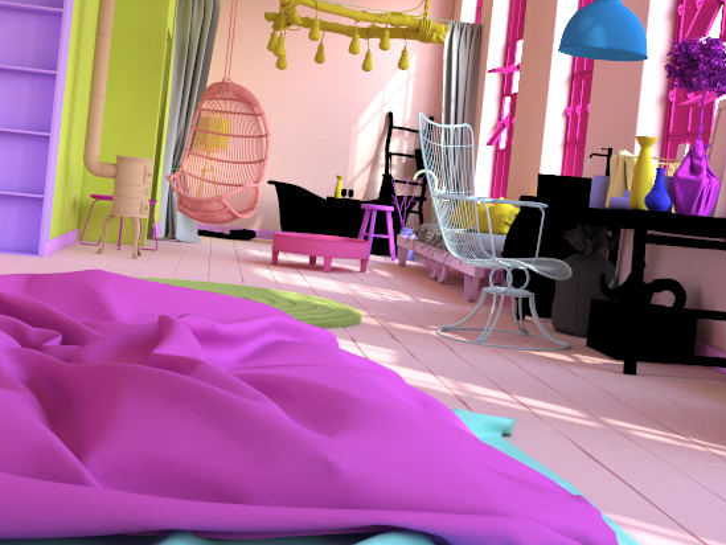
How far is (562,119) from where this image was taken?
10100 millimetres

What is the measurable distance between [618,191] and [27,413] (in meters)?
5.26

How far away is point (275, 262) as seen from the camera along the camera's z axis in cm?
1060

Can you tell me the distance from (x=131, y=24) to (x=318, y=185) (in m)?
4.14

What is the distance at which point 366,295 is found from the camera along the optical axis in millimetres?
8537

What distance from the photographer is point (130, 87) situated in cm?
1118

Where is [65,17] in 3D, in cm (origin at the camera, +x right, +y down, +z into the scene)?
(-224, -192, 894)

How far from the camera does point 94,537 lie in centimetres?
183

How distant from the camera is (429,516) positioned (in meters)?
1.89

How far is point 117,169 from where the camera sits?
981 cm

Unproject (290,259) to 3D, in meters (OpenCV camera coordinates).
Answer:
(-0.70, -0.13, 11.42)

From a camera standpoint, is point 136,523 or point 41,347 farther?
point 41,347

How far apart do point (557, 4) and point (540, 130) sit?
1.10 m

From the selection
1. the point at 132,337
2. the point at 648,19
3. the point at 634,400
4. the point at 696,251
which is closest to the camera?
the point at 132,337

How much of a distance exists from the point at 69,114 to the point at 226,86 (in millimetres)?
1619

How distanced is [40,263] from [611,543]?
688cm

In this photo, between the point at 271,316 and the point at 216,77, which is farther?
the point at 216,77

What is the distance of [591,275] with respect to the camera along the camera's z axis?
7.17m

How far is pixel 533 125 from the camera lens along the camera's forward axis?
1043cm

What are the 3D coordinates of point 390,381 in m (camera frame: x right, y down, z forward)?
(0.06, 0.24, 2.63)

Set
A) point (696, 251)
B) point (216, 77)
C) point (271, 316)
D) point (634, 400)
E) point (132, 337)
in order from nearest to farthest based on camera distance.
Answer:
point (132, 337)
point (271, 316)
point (634, 400)
point (696, 251)
point (216, 77)

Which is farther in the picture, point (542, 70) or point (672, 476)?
point (542, 70)

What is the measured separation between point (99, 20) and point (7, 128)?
4.36ft
